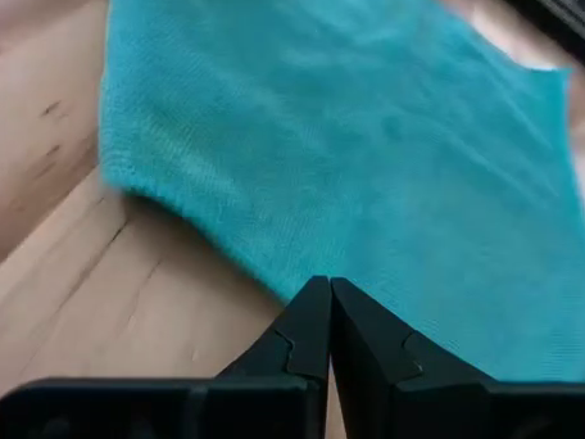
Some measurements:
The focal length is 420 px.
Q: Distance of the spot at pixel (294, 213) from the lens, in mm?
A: 142 millimetres
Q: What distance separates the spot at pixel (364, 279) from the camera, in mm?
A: 142 millimetres
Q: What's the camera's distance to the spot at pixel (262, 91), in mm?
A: 164 millimetres
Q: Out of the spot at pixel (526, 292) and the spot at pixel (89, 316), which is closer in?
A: The spot at pixel (89, 316)
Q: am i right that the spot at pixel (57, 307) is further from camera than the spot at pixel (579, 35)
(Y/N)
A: N
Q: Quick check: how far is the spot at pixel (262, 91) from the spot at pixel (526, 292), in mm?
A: 142 millimetres
